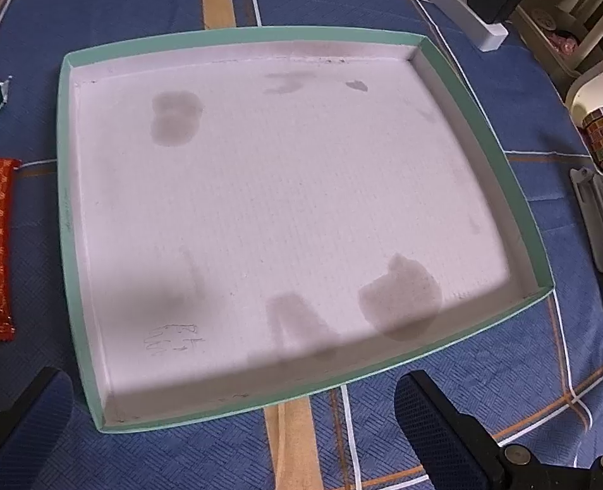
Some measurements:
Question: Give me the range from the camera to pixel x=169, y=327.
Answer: I'd estimate 18.6 cm.

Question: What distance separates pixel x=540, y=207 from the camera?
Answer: Pixel x=540, y=207 sits about 30.2 cm away.

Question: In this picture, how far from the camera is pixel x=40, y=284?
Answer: Around 17.5 cm.

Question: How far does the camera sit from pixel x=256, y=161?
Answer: Somewhere near 23.5 cm.

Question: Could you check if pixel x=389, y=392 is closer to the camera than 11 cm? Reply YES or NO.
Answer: NO.

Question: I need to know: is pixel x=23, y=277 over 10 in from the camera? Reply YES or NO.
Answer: NO.

